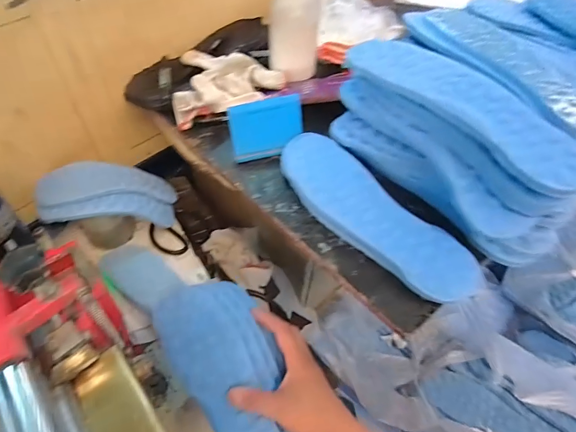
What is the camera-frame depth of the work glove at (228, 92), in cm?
57.5
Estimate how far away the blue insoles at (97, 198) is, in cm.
61.9
